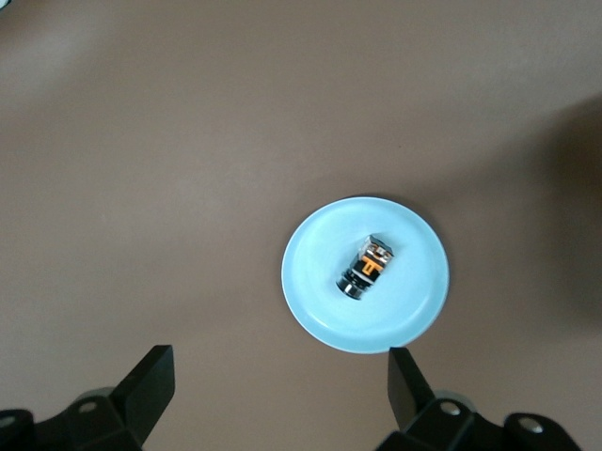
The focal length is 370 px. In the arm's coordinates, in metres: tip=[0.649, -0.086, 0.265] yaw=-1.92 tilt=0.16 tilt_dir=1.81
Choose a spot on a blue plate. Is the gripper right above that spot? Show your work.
Blue plate: at (398, 309)
Spot straight below the gripper: (324, 244)
Offset right in the picture ≈ 0.085 m
Offset up in the picture ≈ -0.079 m
Picture right, in the arm's axes = (cos(yaw), sin(yaw)) = (cos(-1.92), sin(-1.92)) = (-0.342, -0.940)
Picture up, in the arm's axes = (-sin(yaw), cos(yaw)) = (0.940, -0.342)
Move = offset right × picture right + offset up × picture up = 0.085 × (-0.342, -0.940) + (-0.079) × (0.940, -0.342) = (-0.103, -0.053) m
Goal = tip + move = (0.649, -0.086) + (-0.103, -0.053) = (0.546, -0.139) m
Distance to move = √((-0.103)² + (-0.053)²) = 0.116 m
Lined up (within 0.02 m)? 0.116 ≥ 0.02, so no
